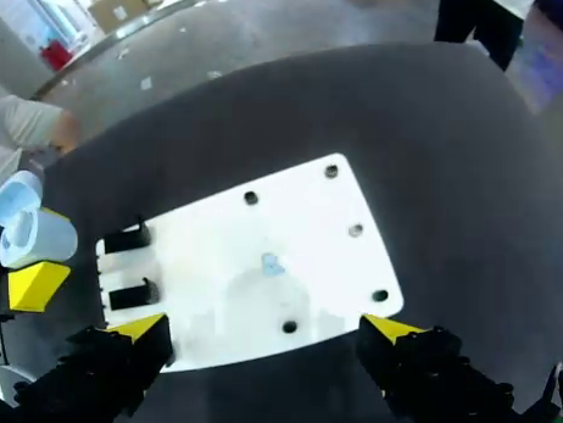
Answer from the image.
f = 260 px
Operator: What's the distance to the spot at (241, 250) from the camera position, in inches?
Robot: 8.9
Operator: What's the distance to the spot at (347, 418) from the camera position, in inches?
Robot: 6.6
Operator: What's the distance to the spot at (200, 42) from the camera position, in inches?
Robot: 60.9
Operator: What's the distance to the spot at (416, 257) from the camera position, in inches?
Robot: 8.2
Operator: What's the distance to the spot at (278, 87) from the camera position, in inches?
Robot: 11.7
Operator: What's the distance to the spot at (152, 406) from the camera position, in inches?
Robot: 7.3
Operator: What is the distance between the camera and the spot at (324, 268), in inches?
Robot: 8.3
